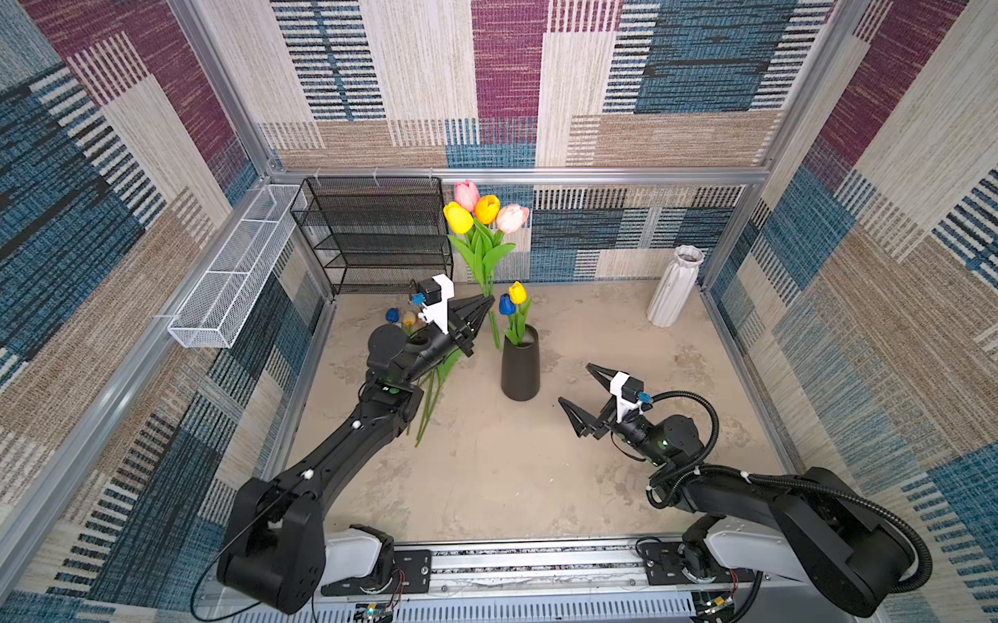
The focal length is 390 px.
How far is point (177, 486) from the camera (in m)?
0.68
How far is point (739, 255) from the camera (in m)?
1.13
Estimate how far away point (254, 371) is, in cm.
89.6
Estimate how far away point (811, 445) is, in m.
0.87
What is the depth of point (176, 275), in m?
0.69
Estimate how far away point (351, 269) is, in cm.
119.1
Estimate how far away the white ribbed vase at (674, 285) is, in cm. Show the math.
True size: about 23.6 cm
Opposite edges: (658, 325), (690, 245)
Apparent size = sqrt((690 - 658)^2 + (325 - 245)^2) = 86 px
Distance = focal length * true size / apparent size = 390 * 23.6 / 86 = 107.0 cm
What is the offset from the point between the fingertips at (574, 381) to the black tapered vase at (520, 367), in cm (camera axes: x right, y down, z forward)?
-9.8, -1.0, 15.4
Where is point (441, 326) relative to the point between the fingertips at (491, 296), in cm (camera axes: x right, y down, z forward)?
-7.9, 5.2, -5.8
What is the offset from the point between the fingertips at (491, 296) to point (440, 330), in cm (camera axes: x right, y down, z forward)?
-8.4, 5.9, -4.5
